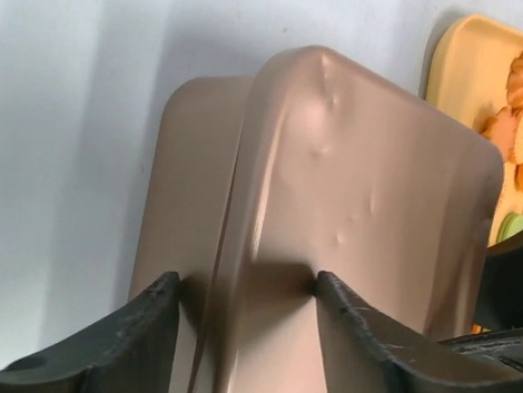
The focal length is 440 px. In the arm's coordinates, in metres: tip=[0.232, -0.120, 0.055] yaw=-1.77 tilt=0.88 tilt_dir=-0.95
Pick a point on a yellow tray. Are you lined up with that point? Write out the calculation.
Yellow tray: at (477, 48)
Going straight down, the gripper lands at: (247, 282)
Offset right in the image: about 0.240 m
Offset up in the image: about 0.095 m
Image right, in the arm's axes = (cos(yaw), sin(yaw)) = (cos(-1.77), sin(-1.77)) = (-0.198, -0.980)
Image up, in the arm's axes = (-sin(yaw), cos(yaw)) = (0.980, -0.198)
Move = offset right * image right + offset up * image up = 0.240 * (-0.198, -0.980) + 0.095 * (0.980, -0.198) = (0.046, -0.254) m
New position = tip + move = (0.232, -0.120) + (0.046, -0.254) = (0.278, -0.374) m
Length of the move = sqrt(0.046^2 + (-0.254)^2) = 0.258 m
Lined up (within 0.02 m)? 0.258 >= 0.02, so no
